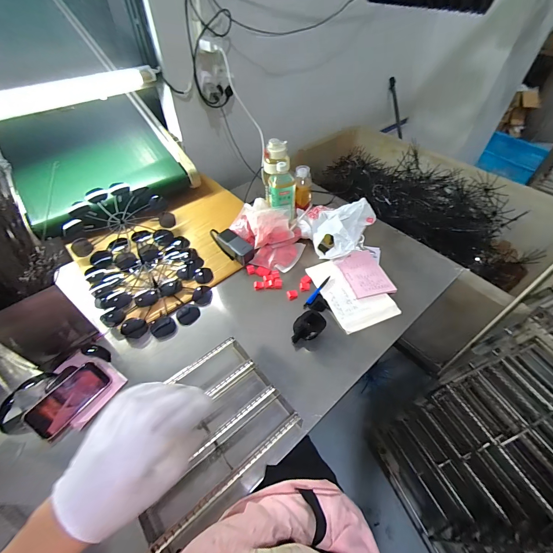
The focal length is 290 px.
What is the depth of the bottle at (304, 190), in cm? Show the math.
Edges: (303, 165), (303, 210)
True size across the line of sight ≈ 15.5 cm
Size in the image = 210 - 165 = 45 px
Distance = focal length × true size / size in the image = 290 × 15.5 / 45 = 99.9 cm
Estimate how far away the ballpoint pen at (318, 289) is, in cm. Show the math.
Edges: (329, 276), (304, 306)
True size across the line of sight ≈ 11.4 cm
Size in the image = √((329 - 304)² + (306 - 276)²) = 39 px
Distance = focal length × true size / size in the image = 290 × 11.4 / 39 = 84.8 cm
